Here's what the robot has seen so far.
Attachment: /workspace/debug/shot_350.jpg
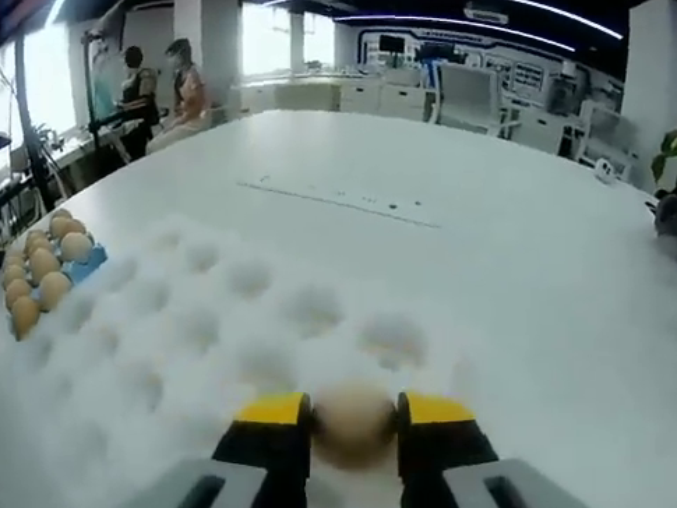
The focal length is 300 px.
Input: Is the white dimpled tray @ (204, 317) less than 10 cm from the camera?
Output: Nope
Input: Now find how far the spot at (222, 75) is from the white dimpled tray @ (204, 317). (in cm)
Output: 454.9 cm
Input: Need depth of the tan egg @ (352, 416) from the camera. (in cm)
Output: 9.5 cm
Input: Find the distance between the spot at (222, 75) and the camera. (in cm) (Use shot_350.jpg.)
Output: 349.0 cm
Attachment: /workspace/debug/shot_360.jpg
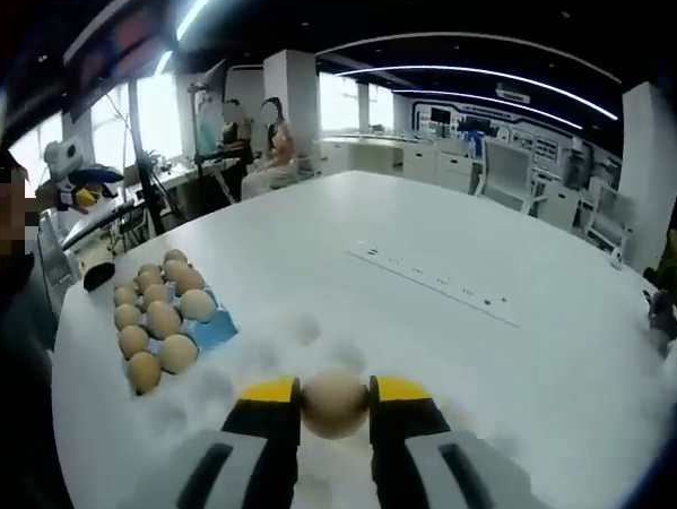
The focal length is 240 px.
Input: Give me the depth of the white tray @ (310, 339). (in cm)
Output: 20.6 cm
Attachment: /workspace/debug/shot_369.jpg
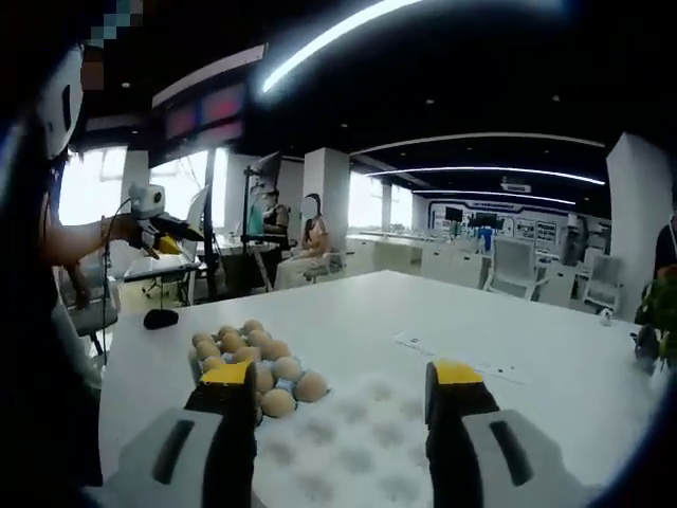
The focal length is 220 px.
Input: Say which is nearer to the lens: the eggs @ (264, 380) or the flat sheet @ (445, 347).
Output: The eggs
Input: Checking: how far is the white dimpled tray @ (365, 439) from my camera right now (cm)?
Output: 17.2 cm
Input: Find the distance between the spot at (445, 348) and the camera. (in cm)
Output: 40.0 cm
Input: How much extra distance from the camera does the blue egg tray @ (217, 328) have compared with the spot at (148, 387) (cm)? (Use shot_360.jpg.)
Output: 8.6 cm
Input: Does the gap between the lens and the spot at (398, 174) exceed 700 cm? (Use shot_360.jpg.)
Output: Nope
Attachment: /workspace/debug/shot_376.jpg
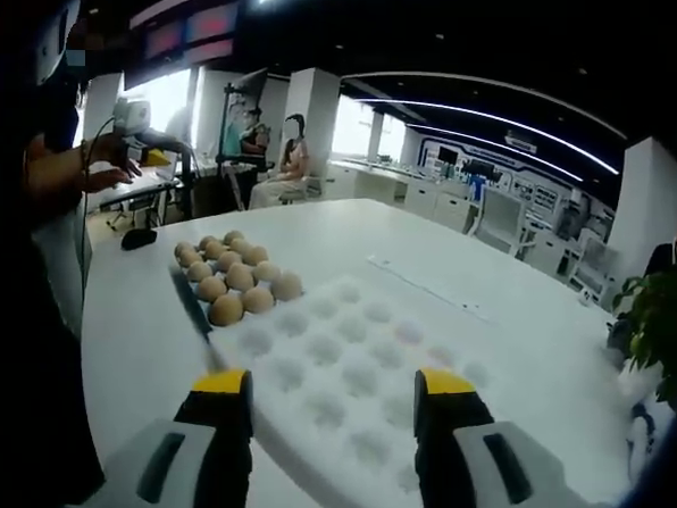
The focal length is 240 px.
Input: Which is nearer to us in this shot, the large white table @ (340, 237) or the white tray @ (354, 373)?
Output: The white tray
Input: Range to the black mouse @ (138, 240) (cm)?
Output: 41.4 cm
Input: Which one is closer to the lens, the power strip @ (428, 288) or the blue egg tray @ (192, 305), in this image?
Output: The blue egg tray
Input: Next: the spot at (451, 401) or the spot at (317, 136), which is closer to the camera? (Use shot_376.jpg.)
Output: The spot at (451, 401)
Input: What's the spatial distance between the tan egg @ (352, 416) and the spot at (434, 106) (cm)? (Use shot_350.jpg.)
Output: 201.6 cm
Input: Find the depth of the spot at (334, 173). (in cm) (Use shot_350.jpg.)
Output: 42.4 cm
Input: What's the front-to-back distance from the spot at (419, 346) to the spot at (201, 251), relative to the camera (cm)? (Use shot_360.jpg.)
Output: 18.9 cm
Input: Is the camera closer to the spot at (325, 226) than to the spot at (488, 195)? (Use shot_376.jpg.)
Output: Yep
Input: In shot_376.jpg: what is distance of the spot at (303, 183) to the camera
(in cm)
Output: 221.5 cm
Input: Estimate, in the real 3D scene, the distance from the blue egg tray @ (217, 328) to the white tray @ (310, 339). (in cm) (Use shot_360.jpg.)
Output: 10.4 cm
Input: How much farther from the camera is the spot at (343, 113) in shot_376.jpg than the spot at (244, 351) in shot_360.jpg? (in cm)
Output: 486.3 cm
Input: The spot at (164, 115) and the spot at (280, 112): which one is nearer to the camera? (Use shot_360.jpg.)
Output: The spot at (280, 112)
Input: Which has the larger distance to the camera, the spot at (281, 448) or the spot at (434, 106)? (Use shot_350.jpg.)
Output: The spot at (434, 106)
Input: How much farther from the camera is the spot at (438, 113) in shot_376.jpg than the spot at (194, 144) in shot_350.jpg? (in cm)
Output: 455.5 cm
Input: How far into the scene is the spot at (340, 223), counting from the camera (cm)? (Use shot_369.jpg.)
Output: 467.7 cm
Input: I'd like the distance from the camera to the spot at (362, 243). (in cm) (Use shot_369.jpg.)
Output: 336.5 cm
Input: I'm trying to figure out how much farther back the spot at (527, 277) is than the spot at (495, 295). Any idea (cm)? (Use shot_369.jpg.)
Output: 59.9 cm
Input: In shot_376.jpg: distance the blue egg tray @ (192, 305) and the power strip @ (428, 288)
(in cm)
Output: 42.6 cm
